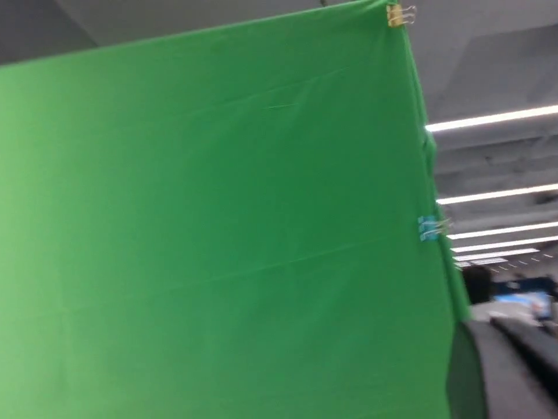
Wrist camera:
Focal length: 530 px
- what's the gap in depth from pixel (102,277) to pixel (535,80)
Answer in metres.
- 3.13 m
